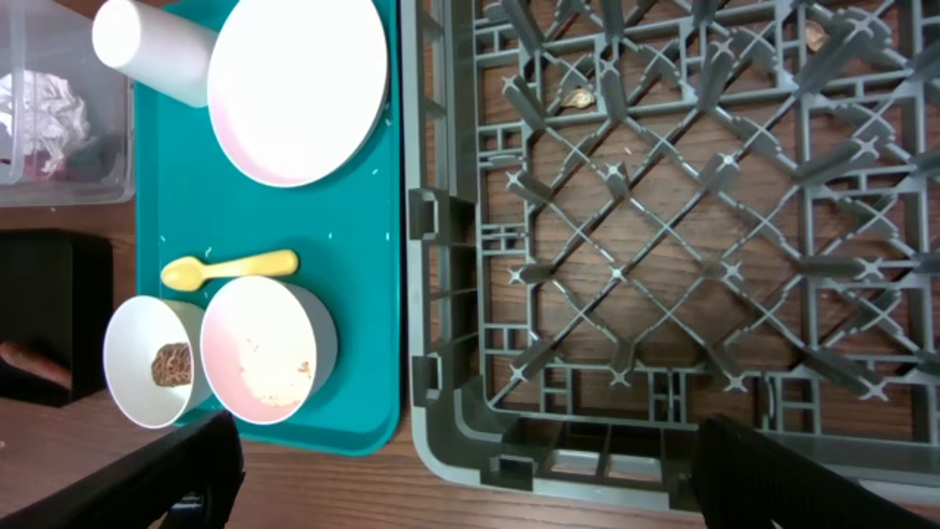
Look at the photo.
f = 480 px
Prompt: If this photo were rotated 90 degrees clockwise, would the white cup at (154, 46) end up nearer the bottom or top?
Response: top

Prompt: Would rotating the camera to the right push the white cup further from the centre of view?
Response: yes

